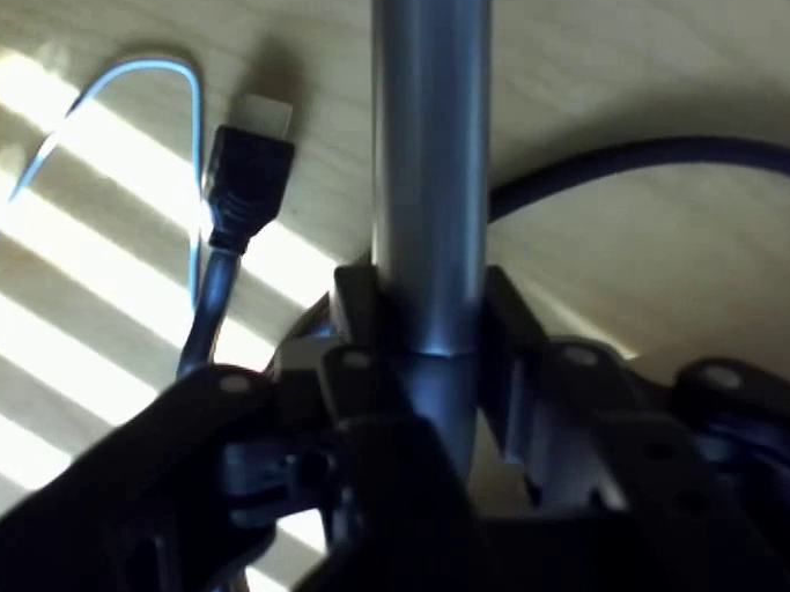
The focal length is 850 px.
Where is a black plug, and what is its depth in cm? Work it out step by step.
Pixel: (251, 154)
Edge pixels: (228, 251), (265, 98)
Apparent size = sqrt((265 - 228)**2 + (251 - 98)**2) = 157 px
Actual size ~ 4.1 cm
Distance = focal length * actual size / apparent size = 850 * 4.1 / 157 = 22.2 cm
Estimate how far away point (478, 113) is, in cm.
14.4
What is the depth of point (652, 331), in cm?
24.2
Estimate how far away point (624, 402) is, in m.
0.114
